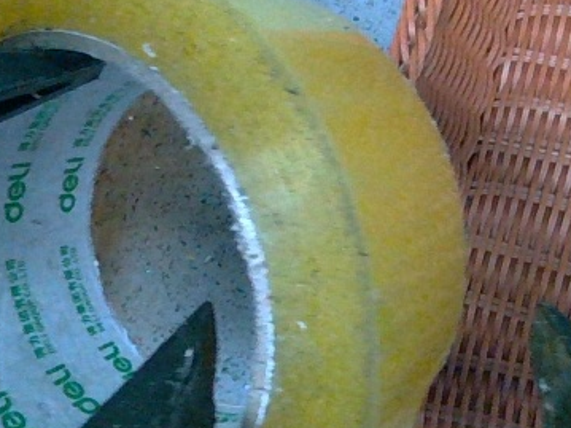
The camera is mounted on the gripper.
Is the camera more than 100 mm away from point column 258, row 355? nope
Between point column 221, row 116 and point column 519, row 191, how much farther out is the latter? 169 mm
which of point column 412, row 120 and point column 360, row 256 does the camera see from farther away point column 412, row 120
